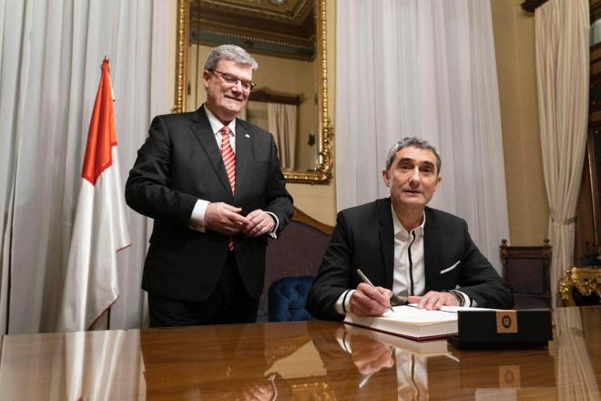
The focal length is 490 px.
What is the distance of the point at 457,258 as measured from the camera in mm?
1931

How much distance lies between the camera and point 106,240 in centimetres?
275

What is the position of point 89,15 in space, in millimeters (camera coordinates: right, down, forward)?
(-1464, -1280, 3373)

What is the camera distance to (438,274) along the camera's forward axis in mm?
1874

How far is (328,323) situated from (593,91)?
3.95m

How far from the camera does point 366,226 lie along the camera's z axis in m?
1.93

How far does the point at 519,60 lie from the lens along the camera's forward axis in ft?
16.7

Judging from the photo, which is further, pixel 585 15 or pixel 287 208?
pixel 585 15

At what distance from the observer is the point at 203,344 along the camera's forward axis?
1.09 meters

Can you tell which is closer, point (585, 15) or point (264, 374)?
point (264, 374)

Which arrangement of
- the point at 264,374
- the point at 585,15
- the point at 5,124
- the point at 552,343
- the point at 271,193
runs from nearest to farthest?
the point at 264,374 < the point at 552,343 < the point at 271,193 < the point at 5,124 < the point at 585,15

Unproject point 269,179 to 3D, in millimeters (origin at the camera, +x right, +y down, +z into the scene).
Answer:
(-139, -98, 2221)

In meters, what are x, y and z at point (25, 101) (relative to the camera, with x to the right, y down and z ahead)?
(-1.75, -0.63, 3.10)

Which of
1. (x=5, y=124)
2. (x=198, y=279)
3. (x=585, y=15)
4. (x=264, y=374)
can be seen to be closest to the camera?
(x=264, y=374)

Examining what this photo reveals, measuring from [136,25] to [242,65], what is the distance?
5.85ft

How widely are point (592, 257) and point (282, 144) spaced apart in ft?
8.56

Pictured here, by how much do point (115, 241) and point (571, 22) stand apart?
13.8ft

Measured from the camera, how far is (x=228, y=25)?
3943 mm

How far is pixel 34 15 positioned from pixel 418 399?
354 cm

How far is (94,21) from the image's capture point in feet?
11.0

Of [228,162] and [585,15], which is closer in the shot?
[228,162]

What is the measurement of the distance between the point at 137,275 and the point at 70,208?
0.62 meters

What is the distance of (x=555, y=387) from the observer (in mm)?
745
